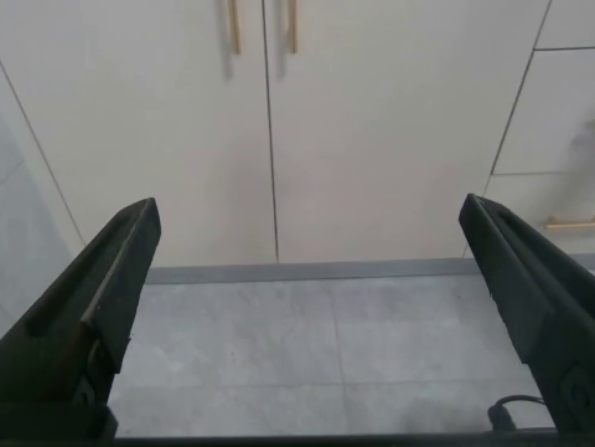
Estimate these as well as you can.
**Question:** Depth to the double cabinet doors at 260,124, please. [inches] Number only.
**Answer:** 27.6

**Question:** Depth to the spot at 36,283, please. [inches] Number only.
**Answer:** 28.7

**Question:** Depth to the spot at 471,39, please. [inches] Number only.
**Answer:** 24.6

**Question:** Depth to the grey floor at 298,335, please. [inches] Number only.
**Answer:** 36.5

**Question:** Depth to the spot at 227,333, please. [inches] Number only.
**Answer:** 36.8

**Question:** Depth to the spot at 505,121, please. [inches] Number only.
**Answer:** 28.4

